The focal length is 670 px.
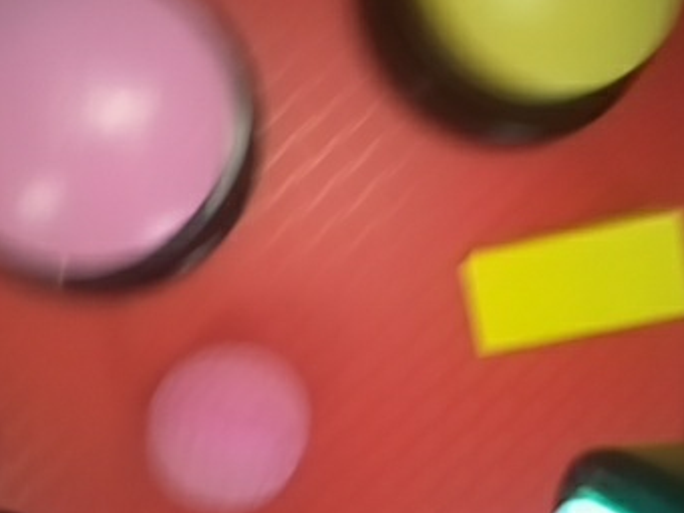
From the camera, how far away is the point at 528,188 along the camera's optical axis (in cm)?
19.7

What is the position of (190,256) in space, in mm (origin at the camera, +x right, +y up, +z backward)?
(-38, 0, -168)

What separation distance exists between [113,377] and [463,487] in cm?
10.7

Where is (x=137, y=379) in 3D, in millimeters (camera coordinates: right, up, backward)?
(-56, -33, -177)

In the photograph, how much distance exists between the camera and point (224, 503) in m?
0.148

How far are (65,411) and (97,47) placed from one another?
0.312 ft

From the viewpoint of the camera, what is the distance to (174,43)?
0.146 m

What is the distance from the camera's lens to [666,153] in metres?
0.206

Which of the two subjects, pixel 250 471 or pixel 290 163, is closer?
pixel 250 471

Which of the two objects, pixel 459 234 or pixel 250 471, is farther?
pixel 459 234

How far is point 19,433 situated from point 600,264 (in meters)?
0.166

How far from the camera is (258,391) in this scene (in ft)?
0.500

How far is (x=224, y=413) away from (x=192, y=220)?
44 mm

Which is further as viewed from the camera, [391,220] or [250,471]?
[391,220]

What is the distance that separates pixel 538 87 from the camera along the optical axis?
163 mm

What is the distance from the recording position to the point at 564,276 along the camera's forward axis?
18.6 cm

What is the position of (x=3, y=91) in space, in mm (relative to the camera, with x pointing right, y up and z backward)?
(-72, 36, -140)

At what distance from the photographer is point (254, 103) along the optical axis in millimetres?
182

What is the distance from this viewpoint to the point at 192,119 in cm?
14.7

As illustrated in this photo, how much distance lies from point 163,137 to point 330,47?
0.062 meters

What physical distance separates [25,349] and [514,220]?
0.464ft
